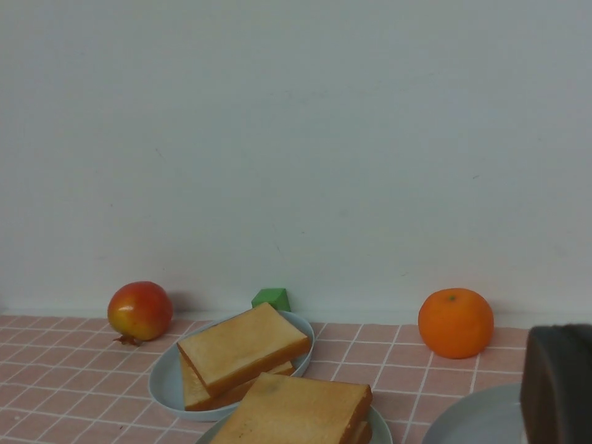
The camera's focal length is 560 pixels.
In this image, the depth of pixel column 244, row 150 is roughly 664 millimetres.
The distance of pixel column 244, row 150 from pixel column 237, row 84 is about 77 millimetres.
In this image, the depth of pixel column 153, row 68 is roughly 664 millimetres.
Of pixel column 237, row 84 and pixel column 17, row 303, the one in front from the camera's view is pixel column 237, row 84.
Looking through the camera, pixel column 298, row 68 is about 592 millimetres away.
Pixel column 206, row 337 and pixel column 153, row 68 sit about 315 millimetres from each other.
